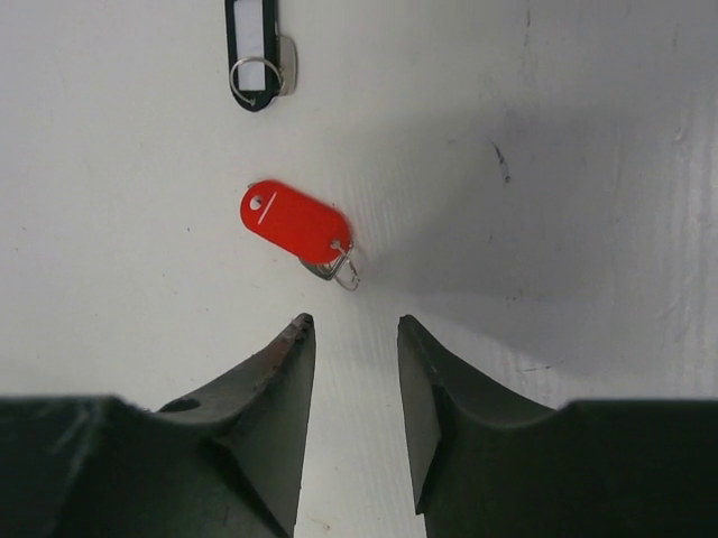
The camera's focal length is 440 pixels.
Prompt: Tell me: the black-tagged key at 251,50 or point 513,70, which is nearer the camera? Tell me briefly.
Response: Checking the black-tagged key at 251,50 against point 513,70, the one with less depth is point 513,70.

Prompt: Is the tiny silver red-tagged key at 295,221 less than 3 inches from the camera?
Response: No.

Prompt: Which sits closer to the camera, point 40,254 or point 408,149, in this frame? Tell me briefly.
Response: Between point 408,149 and point 40,254, the nearer to the camera turns out to be point 408,149.

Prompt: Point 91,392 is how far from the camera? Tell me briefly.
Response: Seen from the camera, point 91,392 lies at a depth of 12.9 inches.

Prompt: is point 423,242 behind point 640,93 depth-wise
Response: Yes.

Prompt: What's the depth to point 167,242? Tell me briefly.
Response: The distance between the lens and point 167,242 is 8.8 inches.

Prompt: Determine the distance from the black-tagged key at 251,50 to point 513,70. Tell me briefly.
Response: The black-tagged key at 251,50 and point 513,70 sit about 3.6 inches from each other.

